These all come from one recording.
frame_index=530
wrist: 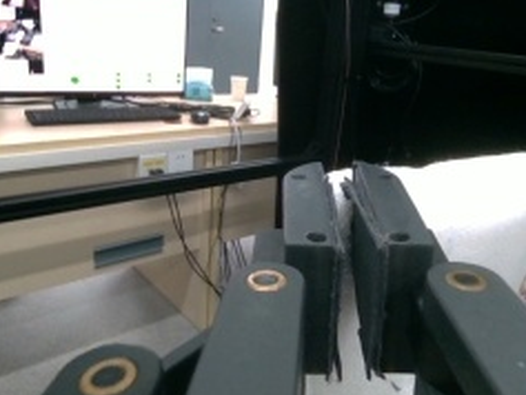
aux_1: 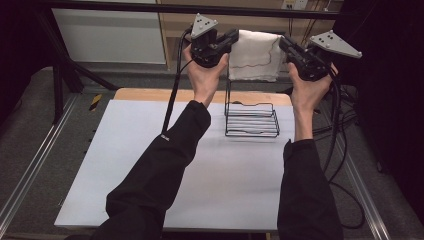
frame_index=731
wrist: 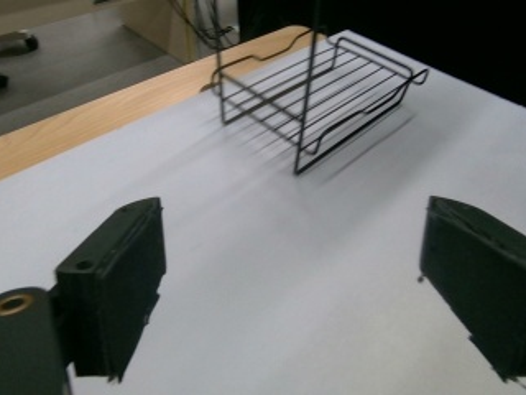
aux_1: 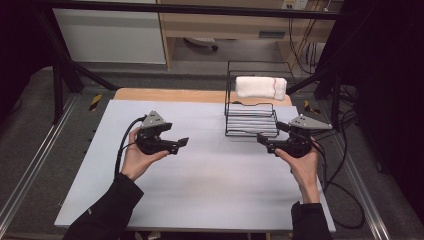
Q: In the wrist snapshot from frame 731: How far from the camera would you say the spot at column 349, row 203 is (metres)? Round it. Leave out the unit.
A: 0.3
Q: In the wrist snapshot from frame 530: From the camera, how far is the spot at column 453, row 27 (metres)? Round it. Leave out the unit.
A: 1.2
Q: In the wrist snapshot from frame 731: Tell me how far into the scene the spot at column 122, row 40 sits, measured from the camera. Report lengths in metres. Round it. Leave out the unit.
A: 1.8
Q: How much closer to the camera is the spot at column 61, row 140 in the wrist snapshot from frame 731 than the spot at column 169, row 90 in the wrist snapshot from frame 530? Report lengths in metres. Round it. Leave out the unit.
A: 1.3
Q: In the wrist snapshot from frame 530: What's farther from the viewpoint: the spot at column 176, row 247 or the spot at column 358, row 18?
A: spot at column 176, row 247
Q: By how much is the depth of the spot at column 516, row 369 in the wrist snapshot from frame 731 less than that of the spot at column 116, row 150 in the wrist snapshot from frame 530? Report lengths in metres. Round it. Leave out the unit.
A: 1.2
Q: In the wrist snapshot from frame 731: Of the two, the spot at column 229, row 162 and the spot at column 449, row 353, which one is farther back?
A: spot at column 229, row 162
